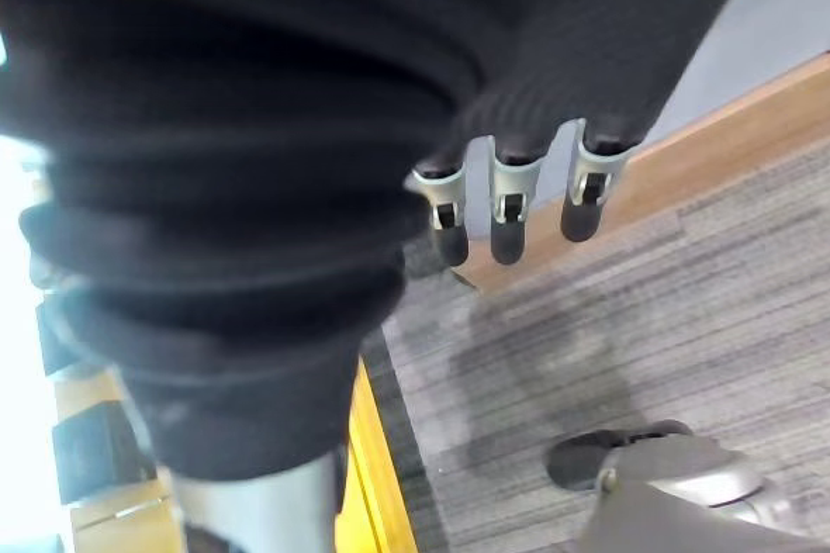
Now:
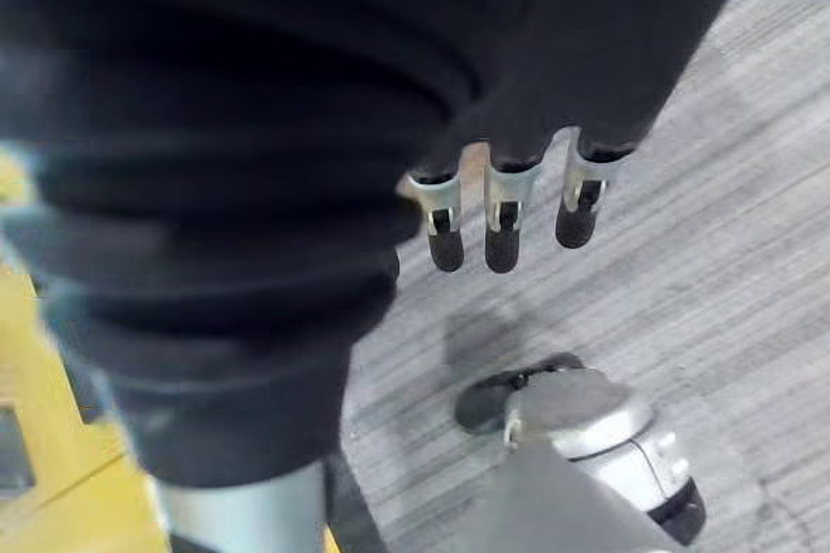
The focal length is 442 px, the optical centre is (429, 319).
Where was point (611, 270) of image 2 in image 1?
[751, 354]
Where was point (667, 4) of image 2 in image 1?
on the gripper
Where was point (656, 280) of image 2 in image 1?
[802, 374]
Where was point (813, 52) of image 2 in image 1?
out of view
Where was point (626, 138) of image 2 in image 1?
on the gripper
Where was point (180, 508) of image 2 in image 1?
on the gripper
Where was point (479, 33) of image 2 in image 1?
on the gripper
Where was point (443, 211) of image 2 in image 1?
on the gripper
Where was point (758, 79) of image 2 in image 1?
out of view
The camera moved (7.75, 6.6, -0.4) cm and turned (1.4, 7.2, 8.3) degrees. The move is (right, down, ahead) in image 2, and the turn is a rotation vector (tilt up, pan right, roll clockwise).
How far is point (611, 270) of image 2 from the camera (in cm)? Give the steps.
Match in image 1: (751, 354)
Lens distortion: small
Without the rotation = (751, 354) rotated by (-1.4, -7.2, -8.3) degrees = (675, 322)
Disparity in x = 675 - 611 = 64 px
Pixels from centre = 675 - 429 = 246 px
Depth = (focal length × move right - pixels from centre × move ahead) / disparity = (442 × 7.75 - 246 × (-0.4)) / 64 = (3425.5 - (-98.4)) / 64 = 3523.9 / 64 = 55.1 cm
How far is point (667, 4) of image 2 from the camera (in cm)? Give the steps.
Match in image 1: it moves with the camera, so can't triangulate
Estimated depth ≈ 6.9 cm
